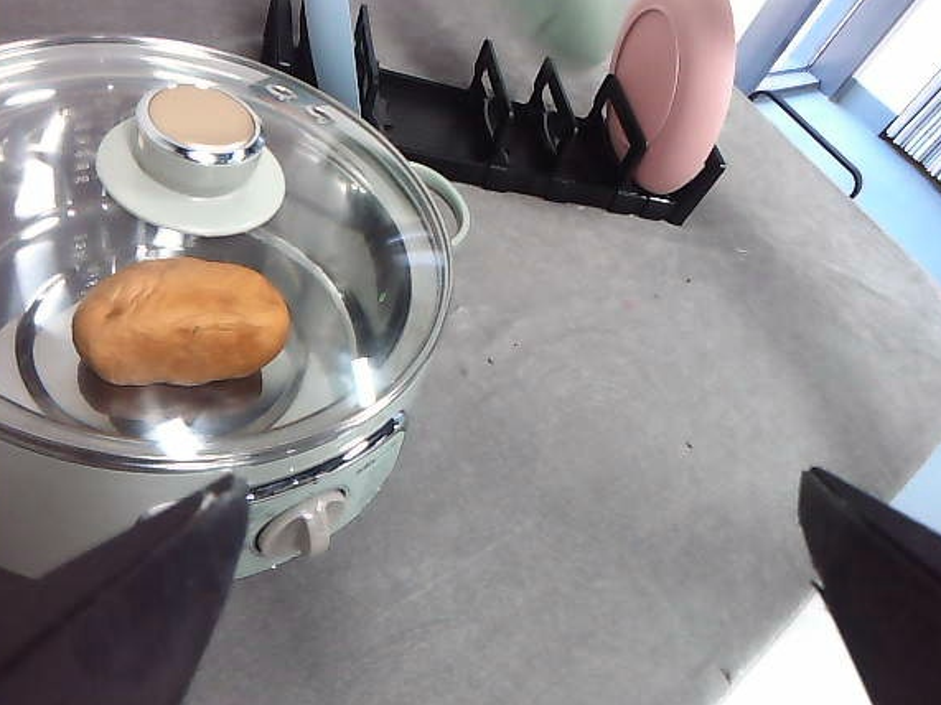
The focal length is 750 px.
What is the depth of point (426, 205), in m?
0.404
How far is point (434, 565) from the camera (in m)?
0.426
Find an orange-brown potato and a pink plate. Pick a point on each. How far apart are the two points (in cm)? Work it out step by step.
Orange-brown potato: pixel (183, 320), depth ≈ 34.6 cm
Pink plate: pixel (674, 65), depth ≈ 63.6 cm
Offset across the image ≈ 35.4 cm
Depth offset = 63.6 - 34.6 = 29.0 cm
Straight-line distance = √(offset across the image² + depth offset²) = √(35.4² + 29.0²) = 45.8 cm
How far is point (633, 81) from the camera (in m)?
0.707
